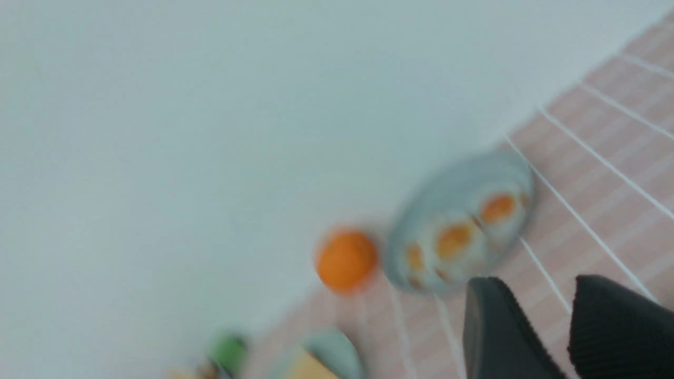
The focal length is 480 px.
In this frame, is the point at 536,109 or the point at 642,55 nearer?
the point at 642,55

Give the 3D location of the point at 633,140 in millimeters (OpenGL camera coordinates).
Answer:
(259, 52, -434)

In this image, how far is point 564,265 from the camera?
39.1cm

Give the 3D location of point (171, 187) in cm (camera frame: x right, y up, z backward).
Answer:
(-21.4, 1.3, -58.4)

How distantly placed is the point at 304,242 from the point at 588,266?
0.360 metres

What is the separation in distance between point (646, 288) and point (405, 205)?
318mm

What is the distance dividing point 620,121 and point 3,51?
0.621 metres

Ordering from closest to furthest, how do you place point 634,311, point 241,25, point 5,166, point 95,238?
point 634,311, point 241,25, point 5,166, point 95,238

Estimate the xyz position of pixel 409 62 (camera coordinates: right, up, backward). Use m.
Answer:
(0.069, 0.151, -0.530)

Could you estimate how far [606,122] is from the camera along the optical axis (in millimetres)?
478

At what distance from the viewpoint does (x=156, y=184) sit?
580mm

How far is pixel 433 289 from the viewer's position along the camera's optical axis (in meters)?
0.477

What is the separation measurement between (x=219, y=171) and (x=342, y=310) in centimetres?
22.7

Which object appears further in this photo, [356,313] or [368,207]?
[368,207]

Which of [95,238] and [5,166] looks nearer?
[5,166]

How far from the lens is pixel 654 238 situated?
0.348 meters

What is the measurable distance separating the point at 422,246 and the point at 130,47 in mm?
379

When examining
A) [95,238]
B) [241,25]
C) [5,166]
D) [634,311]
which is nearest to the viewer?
[634,311]

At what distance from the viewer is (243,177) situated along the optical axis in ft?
1.915

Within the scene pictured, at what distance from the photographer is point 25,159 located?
546 mm

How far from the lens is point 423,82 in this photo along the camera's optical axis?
543mm

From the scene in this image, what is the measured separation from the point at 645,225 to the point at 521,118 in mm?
249

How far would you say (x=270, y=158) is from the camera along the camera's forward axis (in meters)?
0.575
